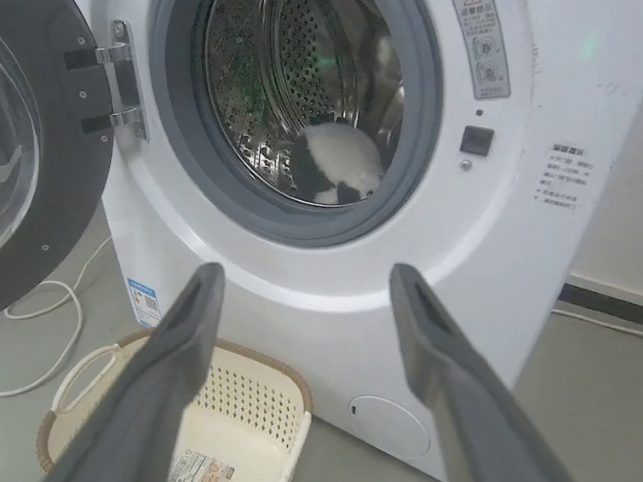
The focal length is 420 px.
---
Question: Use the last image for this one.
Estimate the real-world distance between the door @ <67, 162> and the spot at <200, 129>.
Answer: 6.5 inches

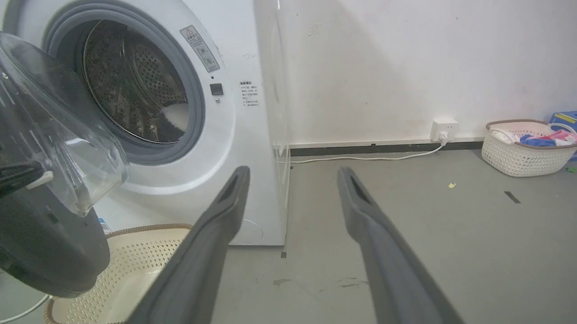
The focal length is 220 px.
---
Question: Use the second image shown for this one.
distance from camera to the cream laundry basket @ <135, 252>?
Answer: 23.5 inches

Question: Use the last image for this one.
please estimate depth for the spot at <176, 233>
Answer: 23.1 inches

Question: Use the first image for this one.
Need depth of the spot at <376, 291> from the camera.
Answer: 18.6 inches

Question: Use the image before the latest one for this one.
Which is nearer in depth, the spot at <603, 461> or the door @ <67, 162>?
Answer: The door @ <67, 162>

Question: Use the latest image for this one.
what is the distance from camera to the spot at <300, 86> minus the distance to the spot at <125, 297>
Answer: 13.8 inches

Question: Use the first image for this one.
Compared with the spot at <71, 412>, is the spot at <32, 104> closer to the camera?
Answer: Yep

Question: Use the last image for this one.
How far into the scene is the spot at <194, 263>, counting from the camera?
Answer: 2.5 inches

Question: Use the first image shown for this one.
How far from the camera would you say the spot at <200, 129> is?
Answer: 21.2 inches

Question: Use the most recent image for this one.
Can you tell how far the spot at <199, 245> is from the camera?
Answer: 2.7 inches

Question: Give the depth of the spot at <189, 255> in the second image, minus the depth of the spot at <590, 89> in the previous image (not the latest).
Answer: -8.6 inches

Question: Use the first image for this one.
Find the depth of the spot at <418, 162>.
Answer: 15.0 inches

